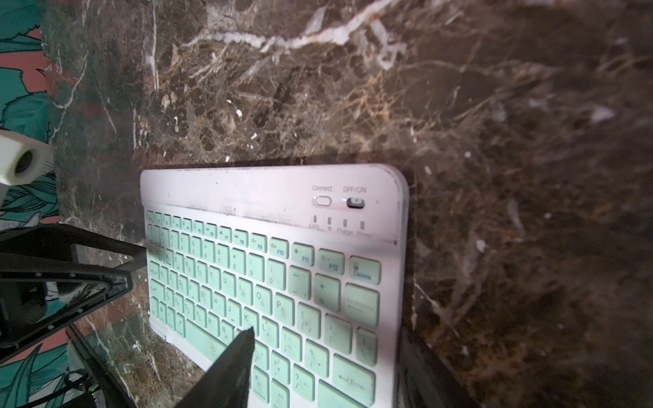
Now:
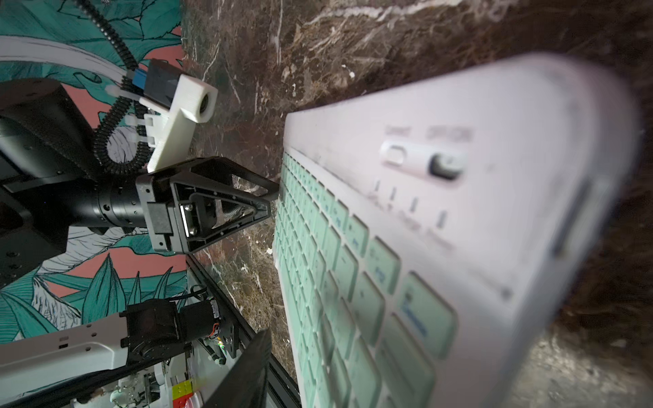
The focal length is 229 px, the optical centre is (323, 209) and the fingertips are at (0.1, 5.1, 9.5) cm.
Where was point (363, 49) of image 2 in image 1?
[248, 83]
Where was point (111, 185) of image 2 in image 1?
out of view
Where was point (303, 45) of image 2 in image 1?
[183, 71]
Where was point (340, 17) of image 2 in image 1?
[220, 42]
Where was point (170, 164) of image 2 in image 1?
out of view
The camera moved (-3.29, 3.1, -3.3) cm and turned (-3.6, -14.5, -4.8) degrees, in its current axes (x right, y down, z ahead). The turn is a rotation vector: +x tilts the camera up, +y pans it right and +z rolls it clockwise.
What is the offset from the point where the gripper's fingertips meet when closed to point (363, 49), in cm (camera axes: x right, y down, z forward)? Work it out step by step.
Same point in image 1: (248, 83)
Lens distortion: small
Corrected for the turn = (248, 83) rotated by (3.6, 14.5, 4.8) degrees = (318, 66)
Parallax in x = 318 - 363 = -45 px
Pixels from centre = 318 - 323 = -5 px
Depth = (focal length * move right - pixels from centre * move ahead) / parallax = (229 * (-3.29) - (-5) * (-3.3)) / (-45) = (-753.41 - 16.5) / (-45) = -769.91 / (-45) = 17.1 cm
Right of the camera ≈ 3.0 cm
Down from the camera ≈ -11.2 cm
Offset = (right, down, depth) - fingertips = (3.0, -11.2, 17.1) - (0.1, 5.1, 9.5) = (2.9, -16.3, 7.6) cm
Would the fingertips close on that exact spot? no
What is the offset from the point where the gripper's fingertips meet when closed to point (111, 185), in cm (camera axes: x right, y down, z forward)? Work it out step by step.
Same point in image 1: out of view, so can't triangulate
Depth by eye ≈ 20.2 cm
Right of the camera = (x - centre x) * depth / focal length = (111 - 323) * 20.2 / 229 = -18.7 cm
Down from the camera = (y - centre y) * depth / focal length = (185 - 209) * 20.2 / 229 = -2.1 cm
Offset = (right, down, depth) - fingertips = (-18.7, -2.1, 20.2) - (0.1, 5.1, 9.5) = (-18.8, -7.2, 10.7) cm
Would the fingertips close on that exact spot? no
